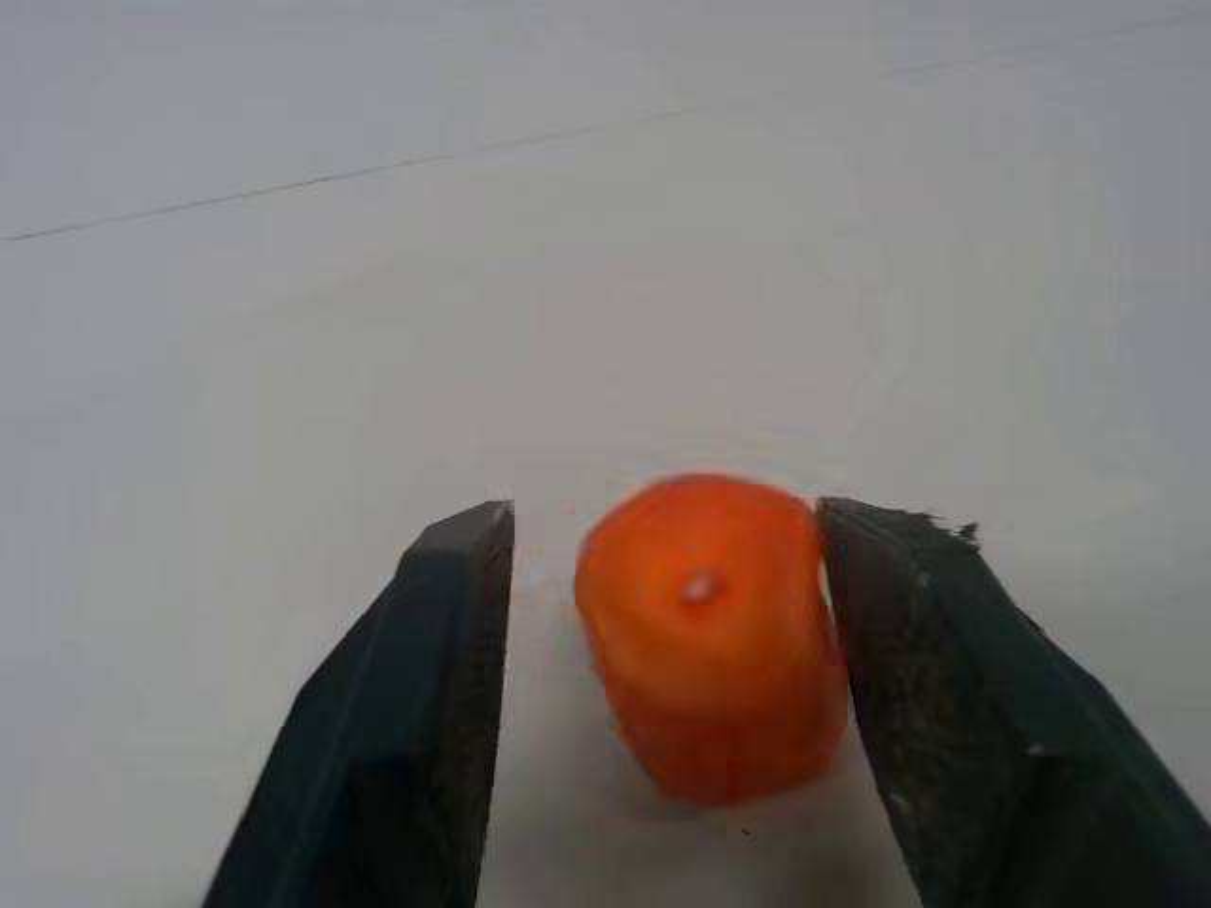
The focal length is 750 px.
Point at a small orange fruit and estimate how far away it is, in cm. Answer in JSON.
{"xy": [708, 623], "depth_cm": 8.4}
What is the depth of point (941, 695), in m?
0.066
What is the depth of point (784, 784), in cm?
9.3
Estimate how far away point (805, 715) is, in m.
0.089
